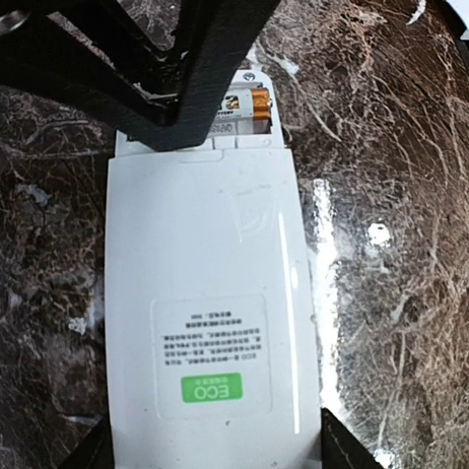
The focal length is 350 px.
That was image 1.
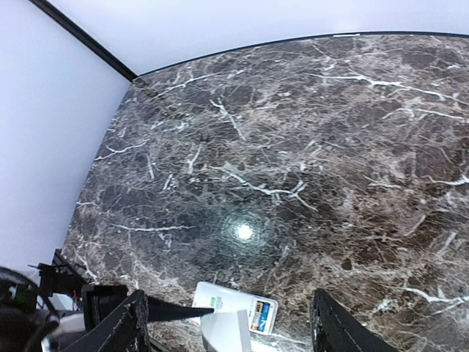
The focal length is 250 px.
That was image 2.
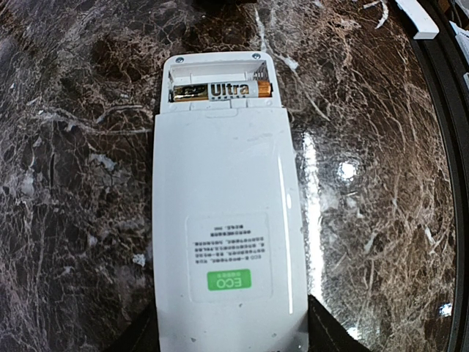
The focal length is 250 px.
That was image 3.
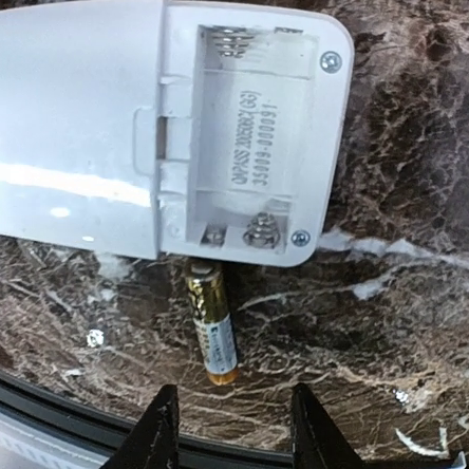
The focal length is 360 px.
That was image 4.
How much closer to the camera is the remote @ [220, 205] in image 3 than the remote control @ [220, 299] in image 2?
26.9 centimetres.
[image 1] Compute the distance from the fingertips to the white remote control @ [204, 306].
Approx. 4.0 centimetres.
